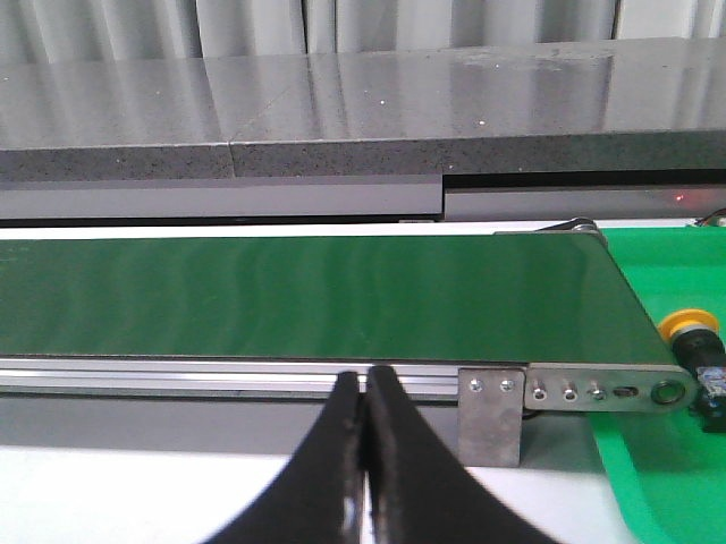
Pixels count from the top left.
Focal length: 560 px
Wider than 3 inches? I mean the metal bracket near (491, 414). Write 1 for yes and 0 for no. 0
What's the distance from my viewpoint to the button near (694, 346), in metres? 0.347 metres
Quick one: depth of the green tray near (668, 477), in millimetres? 299 millimetres
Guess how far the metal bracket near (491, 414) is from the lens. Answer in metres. 0.297 metres
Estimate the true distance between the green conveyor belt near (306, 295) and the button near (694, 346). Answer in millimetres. 242 millimetres
